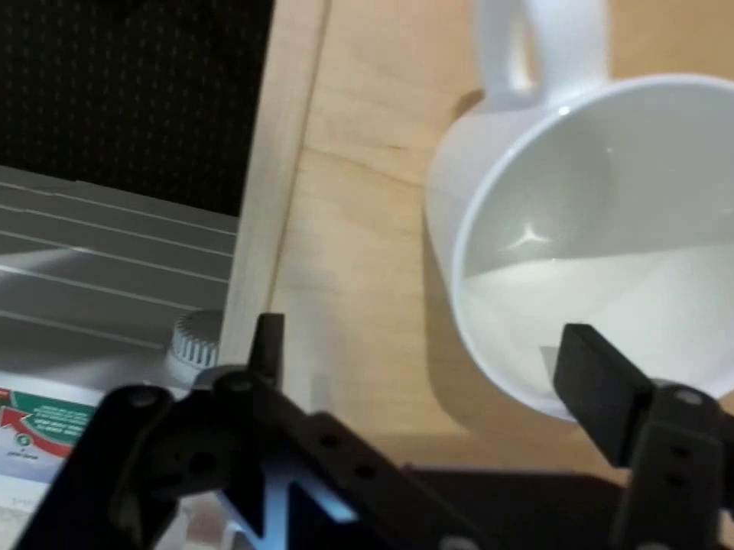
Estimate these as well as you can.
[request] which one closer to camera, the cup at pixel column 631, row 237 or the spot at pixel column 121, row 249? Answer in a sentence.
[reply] Looking at the cup at pixel column 631, row 237 and the spot at pixel column 121, row 249, what sits nearer the lens is the cup at pixel column 631, row 237.
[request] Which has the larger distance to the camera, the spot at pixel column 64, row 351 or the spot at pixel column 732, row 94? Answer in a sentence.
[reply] Between the spot at pixel column 64, row 351 and the spot at pixel column 732, row 94, the greater distance from the camera belongs to the spot at pixel column 64, row 351.
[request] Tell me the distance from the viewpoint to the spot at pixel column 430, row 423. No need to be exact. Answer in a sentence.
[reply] The range from the camera to the spot at pixel column 430, row 423 is 282 millimeters.
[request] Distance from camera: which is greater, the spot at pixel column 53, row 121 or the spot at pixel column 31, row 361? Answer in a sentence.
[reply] Checking the spot at pixel column 53, row 121 against the spot at pixel column 31, row 361, the farther from the camera turns out to be the spot at pixel column 53, row 121.
